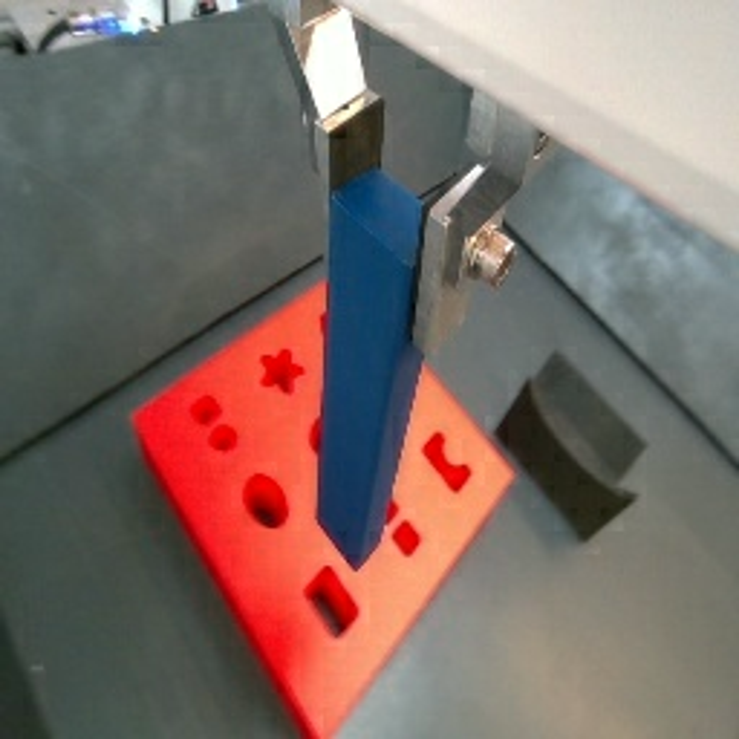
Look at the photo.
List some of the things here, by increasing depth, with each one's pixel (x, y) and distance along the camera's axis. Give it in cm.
- red shape sorting board: [232, 445], 37.9 cm
- black curved block: [558, 425], 49.8 cm

